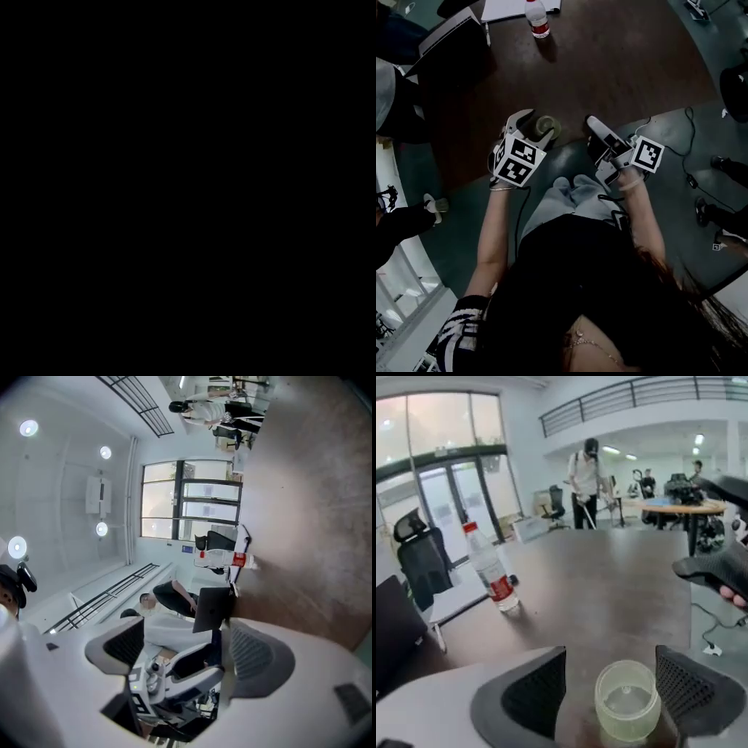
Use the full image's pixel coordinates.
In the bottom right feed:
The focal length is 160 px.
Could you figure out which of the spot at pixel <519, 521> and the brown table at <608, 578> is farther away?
the spot at pixel <519, 521>
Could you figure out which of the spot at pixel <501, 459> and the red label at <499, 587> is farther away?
the spot at pixel <501, 459>
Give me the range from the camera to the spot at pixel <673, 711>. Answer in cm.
6.0 centimeters
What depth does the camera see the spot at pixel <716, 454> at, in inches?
100.7 inches
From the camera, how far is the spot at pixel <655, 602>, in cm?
29.2 centimeters
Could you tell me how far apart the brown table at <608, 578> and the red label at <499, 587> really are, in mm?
283 millimeters
